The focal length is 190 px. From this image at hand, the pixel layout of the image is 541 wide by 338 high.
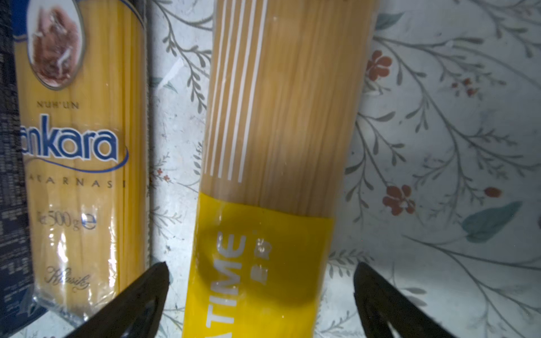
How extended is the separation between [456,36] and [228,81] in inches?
4.99

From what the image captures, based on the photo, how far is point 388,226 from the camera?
11.7 centimetres

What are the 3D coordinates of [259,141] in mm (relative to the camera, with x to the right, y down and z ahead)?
(0, -10, 88)

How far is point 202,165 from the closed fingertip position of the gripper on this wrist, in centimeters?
5.9

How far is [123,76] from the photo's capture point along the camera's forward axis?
11.1 centimetres

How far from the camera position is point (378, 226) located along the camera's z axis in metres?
0.117

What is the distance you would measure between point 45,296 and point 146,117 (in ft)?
0.433

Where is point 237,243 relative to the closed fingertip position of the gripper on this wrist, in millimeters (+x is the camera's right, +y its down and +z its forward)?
(-10, -16, -5)

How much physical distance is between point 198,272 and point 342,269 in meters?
0.089

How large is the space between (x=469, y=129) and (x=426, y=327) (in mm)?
105

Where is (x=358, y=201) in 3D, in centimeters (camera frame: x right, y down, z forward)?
(6.1, 2.2, 11.8)

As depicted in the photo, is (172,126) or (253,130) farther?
(172,126)

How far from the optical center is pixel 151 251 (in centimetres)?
13.9

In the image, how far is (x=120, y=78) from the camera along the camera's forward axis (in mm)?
110

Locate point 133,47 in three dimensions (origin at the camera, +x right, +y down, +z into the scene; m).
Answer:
(-0.075, -0.065, 0.112)

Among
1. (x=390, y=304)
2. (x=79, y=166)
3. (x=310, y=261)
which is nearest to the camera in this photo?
(x=390, y=304)

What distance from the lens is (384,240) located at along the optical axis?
0.118 m

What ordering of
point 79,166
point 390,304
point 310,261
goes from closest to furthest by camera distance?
point 390,304, point 310,261, point 79,166

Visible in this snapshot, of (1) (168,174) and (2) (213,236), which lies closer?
(2) (213,236)

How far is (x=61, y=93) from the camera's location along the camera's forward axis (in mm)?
110

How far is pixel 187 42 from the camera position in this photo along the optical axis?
0.403 ft

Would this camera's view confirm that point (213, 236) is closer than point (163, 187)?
Yes

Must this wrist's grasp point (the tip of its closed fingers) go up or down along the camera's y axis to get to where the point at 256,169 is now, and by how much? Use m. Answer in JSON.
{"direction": "up", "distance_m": 0.048}

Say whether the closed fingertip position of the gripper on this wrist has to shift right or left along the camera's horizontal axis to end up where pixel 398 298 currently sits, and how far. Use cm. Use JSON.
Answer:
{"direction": "right", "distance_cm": 5.2}

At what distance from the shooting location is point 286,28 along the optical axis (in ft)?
0.271

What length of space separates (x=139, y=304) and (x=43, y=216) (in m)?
0.106
